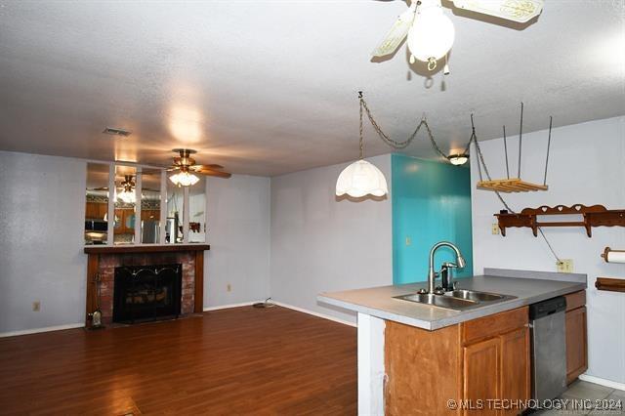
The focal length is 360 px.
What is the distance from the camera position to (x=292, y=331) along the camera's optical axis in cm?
487

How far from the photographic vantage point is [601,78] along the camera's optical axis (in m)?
2.41

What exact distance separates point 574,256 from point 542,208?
1.71ft

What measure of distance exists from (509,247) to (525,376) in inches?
62.2

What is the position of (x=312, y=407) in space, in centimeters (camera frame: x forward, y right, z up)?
(277, 0, -154)

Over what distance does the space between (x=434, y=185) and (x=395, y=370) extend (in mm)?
3484

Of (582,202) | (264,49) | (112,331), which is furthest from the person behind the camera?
(112,331)

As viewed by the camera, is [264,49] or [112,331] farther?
[112,331]

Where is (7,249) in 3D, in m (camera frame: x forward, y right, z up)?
(4.66, -3.96, -0.54)

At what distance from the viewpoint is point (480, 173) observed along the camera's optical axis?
4.14 metres

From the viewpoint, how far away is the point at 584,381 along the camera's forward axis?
127 inches

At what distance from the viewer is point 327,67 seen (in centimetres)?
224

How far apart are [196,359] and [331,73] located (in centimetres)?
318

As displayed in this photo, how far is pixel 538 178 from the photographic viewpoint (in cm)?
363

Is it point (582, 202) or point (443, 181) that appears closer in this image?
point (582, 202)

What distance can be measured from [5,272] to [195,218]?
2595 mm

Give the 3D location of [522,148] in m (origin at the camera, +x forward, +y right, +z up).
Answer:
(3.76, 2.20, 0.62)

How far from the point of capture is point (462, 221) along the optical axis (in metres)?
5.65

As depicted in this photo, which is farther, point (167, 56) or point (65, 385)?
point (65, 385)

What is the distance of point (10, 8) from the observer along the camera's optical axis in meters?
1.63

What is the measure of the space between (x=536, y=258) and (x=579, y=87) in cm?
174

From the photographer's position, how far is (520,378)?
250cm

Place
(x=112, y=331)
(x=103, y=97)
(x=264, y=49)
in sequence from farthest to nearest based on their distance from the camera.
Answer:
1. (x=112, y=331)
2. (x=103, y=97)
3. (x=264, y=49)
